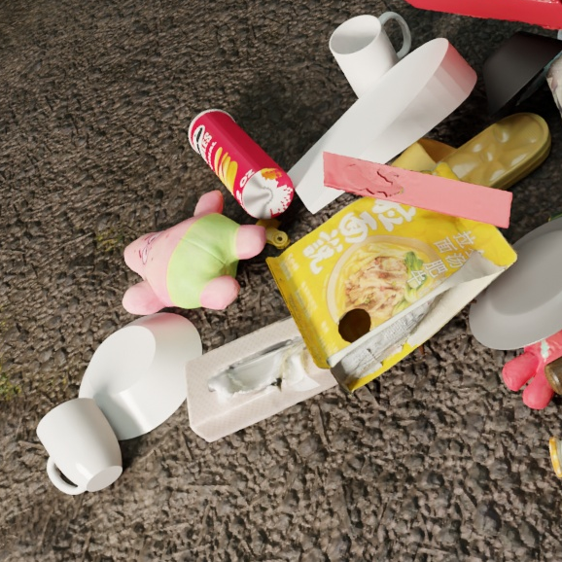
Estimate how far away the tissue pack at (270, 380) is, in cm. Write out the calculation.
Edge pixels: (191, 429), (325, 369)
Actual span parallel to the image plane ≈ 16.1 cm
Apparent span = sqrt((325 - 191)^2 + (429 - 369)^2) = 147 px
Focal length ≈ 890 px
Distance = focal length * actual span / apparent span = 890 * 16.1 / 147 = 97.5 cm
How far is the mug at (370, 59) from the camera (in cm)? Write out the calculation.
Edge pixels: (342, 72), (402, 17)
Actual span parallel to the image plane ≈ 10.9 cm
Apparent span = sqrt((402 - 342)^2 + (72 - 17)^2) = 81 px
Distance = focal length * actual span / apparent span = 890 * 10.9 / 81 = 119.8 cm
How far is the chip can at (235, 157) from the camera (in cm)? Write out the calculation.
Edge pixels: (194, 117), (285, 210)
Actual span parallel to the image plane ≈ 17.0 cm
Apparent span = sqrt((285 - 194)^2 + (210 - 117)^2) = 130 px
Distance = focal length * actual span / apparent span = 890 * 17.0 / 130 = 116.4 cm
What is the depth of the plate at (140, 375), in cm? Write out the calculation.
Edge pixels: (101, 411), (194, 326)
Actual span parallel to the image plane ≈ 15.2 cm
Apparent span = sqrt((194 - 101)^2 + (411 - 326)^2) = 126 px
Distance = focal length * actual span / apparent span = 890 * 15.2 / 126 = 107.4 cm
